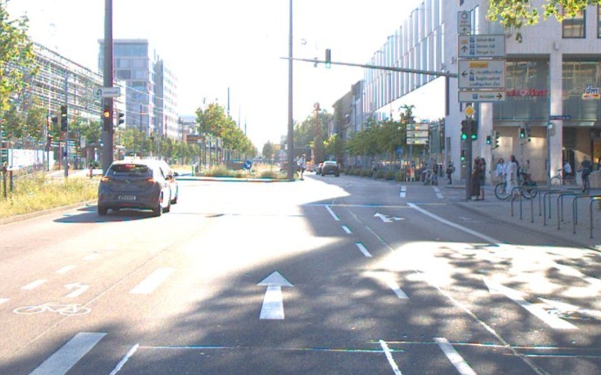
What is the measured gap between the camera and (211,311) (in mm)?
11727

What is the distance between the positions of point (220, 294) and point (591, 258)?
9351 mm

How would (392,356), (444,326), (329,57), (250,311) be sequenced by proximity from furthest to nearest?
(329,57)
(250,311)
(444,326)
(392,356)

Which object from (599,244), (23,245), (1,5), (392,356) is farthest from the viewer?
(1,5)

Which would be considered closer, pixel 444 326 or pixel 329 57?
pixel 444 326

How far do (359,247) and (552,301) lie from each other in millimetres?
7835

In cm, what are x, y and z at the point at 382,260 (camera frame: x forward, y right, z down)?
(1864, 137, 115)

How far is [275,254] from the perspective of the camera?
62.9 feet

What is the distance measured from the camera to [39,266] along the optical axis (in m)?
16.1

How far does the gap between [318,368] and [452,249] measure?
522 inches

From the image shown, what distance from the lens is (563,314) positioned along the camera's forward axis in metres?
12.3

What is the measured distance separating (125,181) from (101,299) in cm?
1765

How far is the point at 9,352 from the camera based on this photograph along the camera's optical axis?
9.13 m

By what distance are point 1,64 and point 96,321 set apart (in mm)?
22848

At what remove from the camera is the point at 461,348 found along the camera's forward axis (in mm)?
9639

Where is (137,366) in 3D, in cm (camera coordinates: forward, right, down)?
(862, -124, 130)

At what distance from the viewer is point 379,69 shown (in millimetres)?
48030

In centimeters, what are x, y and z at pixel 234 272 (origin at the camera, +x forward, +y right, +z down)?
(1590, -93, 114)

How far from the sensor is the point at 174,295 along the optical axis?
13096 mm

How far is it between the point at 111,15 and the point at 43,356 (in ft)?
131

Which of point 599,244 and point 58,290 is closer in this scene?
point 58,290

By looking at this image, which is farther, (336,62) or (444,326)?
(336,62)

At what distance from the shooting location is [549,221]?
3110cm
